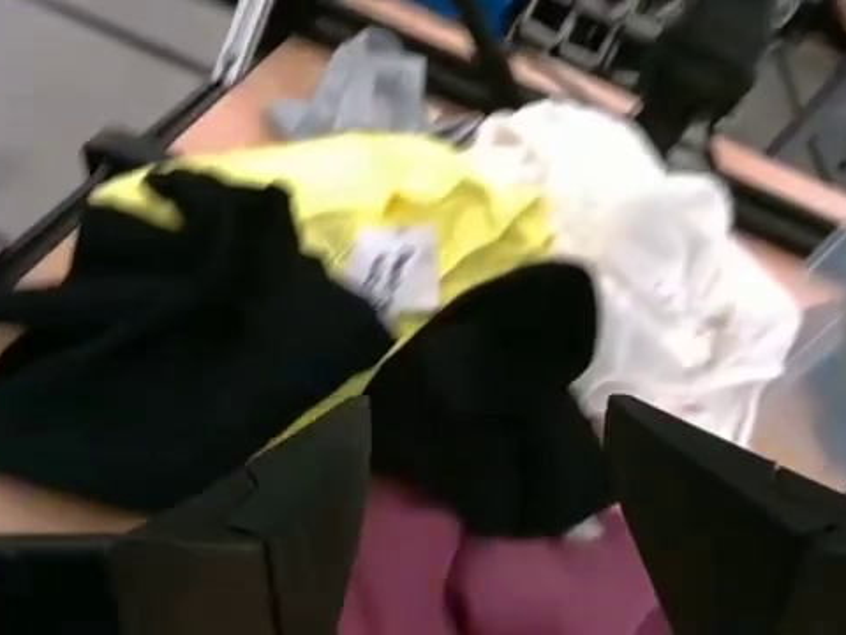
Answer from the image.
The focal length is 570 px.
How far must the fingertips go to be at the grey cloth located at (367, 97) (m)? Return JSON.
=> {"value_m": 0.391}
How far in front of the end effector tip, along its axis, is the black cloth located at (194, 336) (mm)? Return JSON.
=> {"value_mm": 143}
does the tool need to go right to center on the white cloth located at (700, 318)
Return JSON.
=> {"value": true}
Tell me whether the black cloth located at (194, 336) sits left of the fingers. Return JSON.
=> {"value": true}
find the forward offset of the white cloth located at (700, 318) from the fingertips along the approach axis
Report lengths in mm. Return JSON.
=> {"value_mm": 273}
